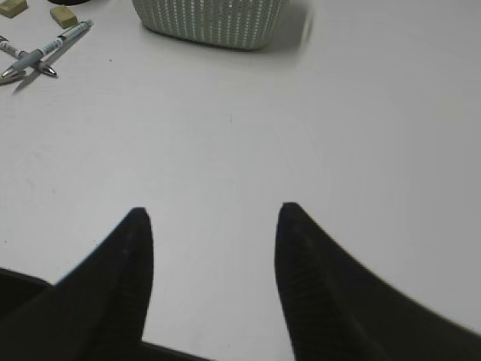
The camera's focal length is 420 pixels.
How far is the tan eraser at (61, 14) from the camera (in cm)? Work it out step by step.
True size ~ 3.3 cm
Endpoints: (55, 8), (73, 25)
Size in the image = sqrt((73 - 55)**2 + (25 - 8)**2) = 25 px
Distance from the camera = focal length * true size / size in the image = 420 * 3.3 / 25 = 55.4 cm
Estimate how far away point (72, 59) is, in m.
0.508
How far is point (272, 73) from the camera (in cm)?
50.5
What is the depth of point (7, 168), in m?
0.407
